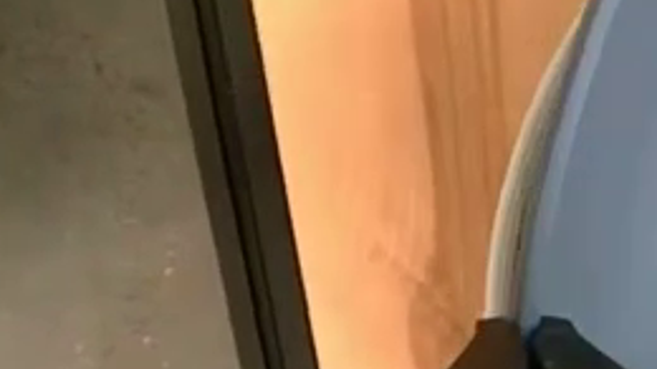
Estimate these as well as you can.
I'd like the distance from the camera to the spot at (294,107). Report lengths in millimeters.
204 millimeters
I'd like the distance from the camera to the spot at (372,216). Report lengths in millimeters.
208 millimeters
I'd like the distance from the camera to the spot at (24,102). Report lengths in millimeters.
979 millimeters
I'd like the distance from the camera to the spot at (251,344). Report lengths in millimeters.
218 millimeters
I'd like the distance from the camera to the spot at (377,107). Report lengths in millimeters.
202 millimeters
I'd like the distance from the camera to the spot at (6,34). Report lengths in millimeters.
967 millimeters
